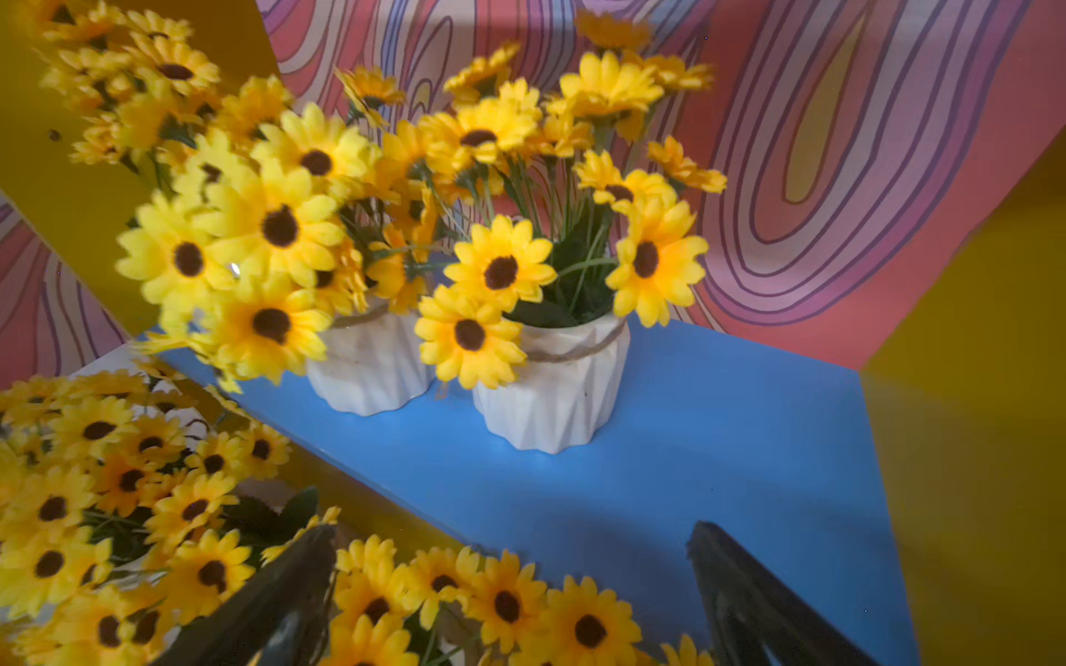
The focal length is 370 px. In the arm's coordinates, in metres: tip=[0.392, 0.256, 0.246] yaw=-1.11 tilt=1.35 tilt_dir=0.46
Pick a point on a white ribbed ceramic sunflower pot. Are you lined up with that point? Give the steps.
White ribbed ceramic sunflower pot: at (546, 412)
Going straight down, the gripper lands at: (516, 645)
Error right in the picture ≈ 0.013 m
Error up in the picture ≈ 0.083 m
Picture right, in the arm's axes = (cos(yaw), sin(yaw)) = (cos(-1.11), sin(-1.11)) = (0.445, -0.896)
Picture up, in the arm's axes = (-sin(yaw), cos(yaw)) = (0.896, 0.445)
Move = error right × picture right + error up × picture up = 0.013 × (0.445, -0.896) + 0.083 × (0.896, 0.445) = (0.080, 0.025) m
New position = tip + move = (0.392, 0.256) + (0.080, 0.025) = (0.472, 0.281) m
Distance to move = √(0.080² + 0.025²) = 0.084 m
Lined up (within 0.02 m)? 0.084 ≥ 0.02, so no
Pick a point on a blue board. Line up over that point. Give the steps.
Blue board: at (734, 440)
Going straight down, the gripper lands at: (516, 645)
Error right in the picture ≈ 0.126 m
Error up in the picture ≈ 0.092 m
Picture right, in the arm's axes = (cos(yaw), sin(yaw)) = (cos(-1.11), sin(-1.11)) = (0.445, -0.896)
Picture up, in the arm's axes = (-sin(yaw), cos(yaw)) = (0.896, 0.445)
Move = error right × picture right + error up × picture up = 0.126 × (0.445, -0.896) + 0.092 × (0.896, 0.445) = (0.139, -0.072) m
New position = tip + move = (0.392, 0.256) + (0.139, -0.072) = (0.531, 0.184) m
Distance to move = √(0.139² + (-0.072)²) = 0.157 m
Lined up already (within 0.02 m)? 0.157 ≥ 0.02, so no
